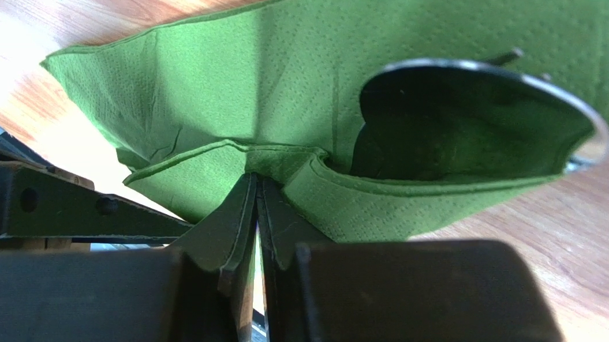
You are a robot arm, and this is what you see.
Fingertips: closer than 0.048 metres to the shiny metal spoon at [496, 118]?
Answer:
no
